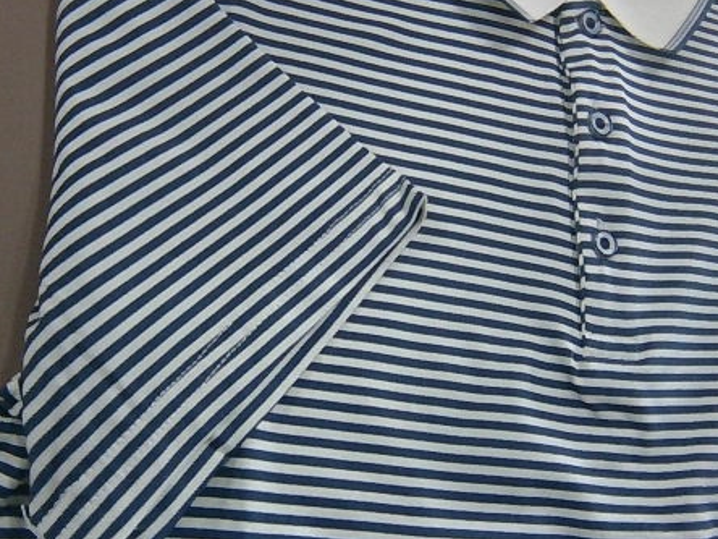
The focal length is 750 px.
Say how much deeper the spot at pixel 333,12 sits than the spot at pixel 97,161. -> Approximately 0.049 m
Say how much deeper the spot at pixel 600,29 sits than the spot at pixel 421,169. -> Approximately 0.046 m
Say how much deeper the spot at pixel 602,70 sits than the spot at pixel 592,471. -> Approximately 0.048 m
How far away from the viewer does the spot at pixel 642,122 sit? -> Approximately 0.329 m
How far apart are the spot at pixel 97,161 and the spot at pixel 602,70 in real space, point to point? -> Approximately 0.210 m
